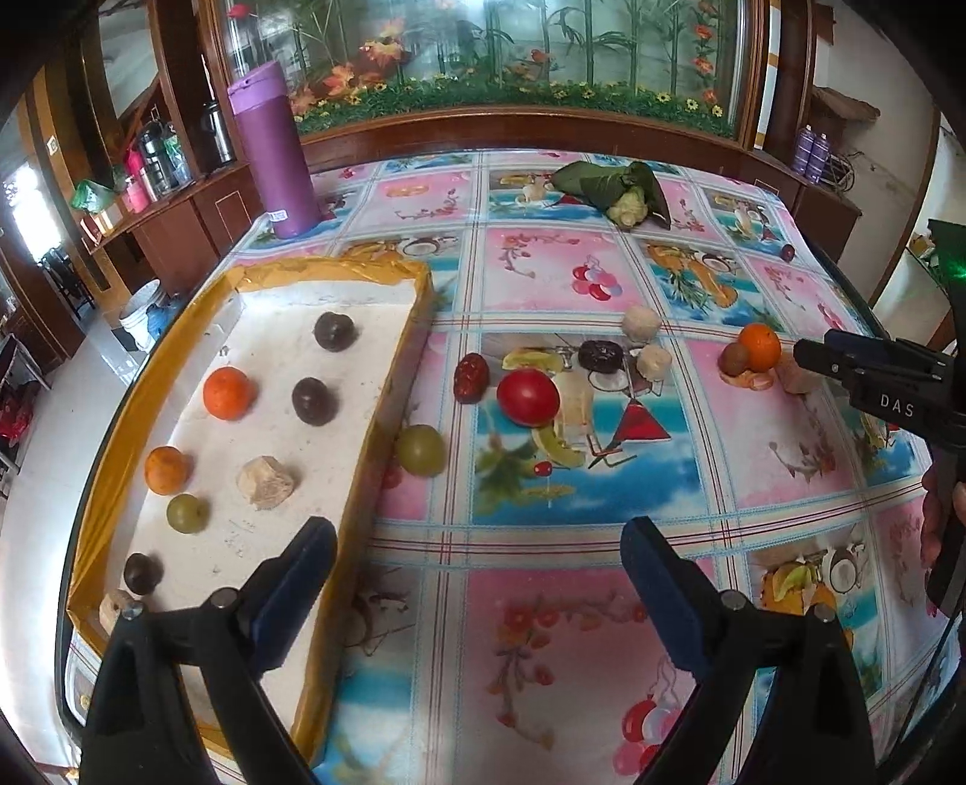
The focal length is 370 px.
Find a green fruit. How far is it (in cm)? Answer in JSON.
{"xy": [421, 450], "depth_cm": 17.4}
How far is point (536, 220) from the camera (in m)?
0.331
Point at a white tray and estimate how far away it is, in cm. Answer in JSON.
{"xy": [387, 266], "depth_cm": 23.2}
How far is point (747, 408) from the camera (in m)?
0.196
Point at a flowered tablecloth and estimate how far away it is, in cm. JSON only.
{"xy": [544, 634], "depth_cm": 13.9}
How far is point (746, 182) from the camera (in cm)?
88.1
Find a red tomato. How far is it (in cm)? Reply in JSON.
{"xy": [527, 396], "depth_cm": 18.2}
